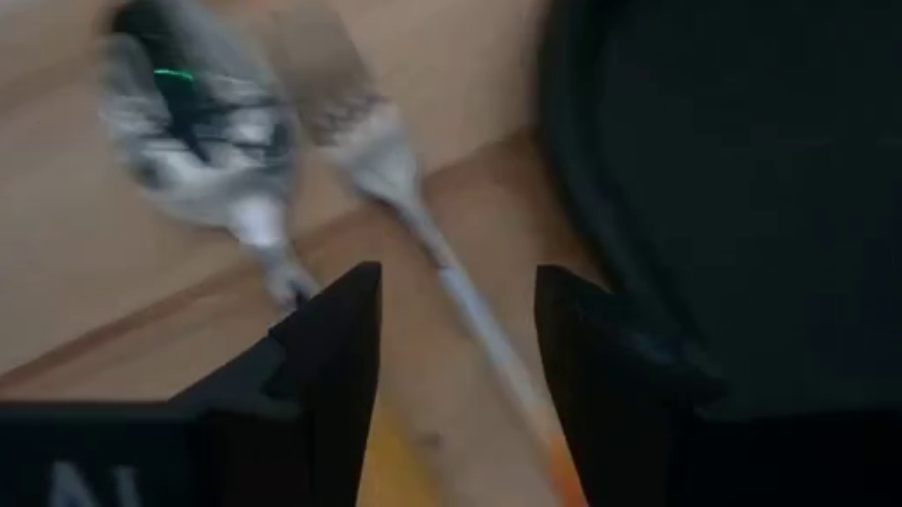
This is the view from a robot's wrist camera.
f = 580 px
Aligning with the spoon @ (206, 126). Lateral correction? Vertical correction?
2.3 inches left; 0.9 inches up

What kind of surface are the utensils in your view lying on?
A brown, wood-like surface

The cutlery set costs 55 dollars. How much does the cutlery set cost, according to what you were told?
The cutlery set costs 55 dollars.

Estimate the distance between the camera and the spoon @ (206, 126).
5.4 inches

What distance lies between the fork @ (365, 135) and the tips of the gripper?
2.5 inches

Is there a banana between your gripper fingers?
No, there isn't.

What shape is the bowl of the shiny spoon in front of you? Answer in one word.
Oval

